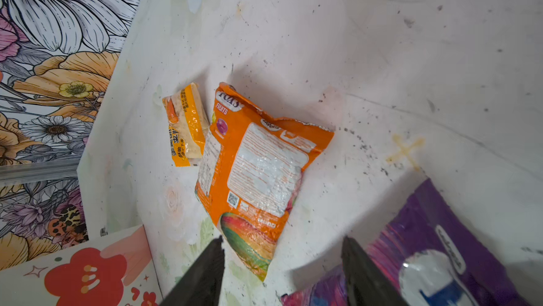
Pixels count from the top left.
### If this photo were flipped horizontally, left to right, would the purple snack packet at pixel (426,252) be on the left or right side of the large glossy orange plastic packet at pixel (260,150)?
left

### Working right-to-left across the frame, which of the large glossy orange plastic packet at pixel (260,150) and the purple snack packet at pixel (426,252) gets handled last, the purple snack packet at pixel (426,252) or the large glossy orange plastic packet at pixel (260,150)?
the large glossy orange plastic packet

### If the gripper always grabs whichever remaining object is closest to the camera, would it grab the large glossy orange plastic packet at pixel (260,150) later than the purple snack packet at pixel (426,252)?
yes

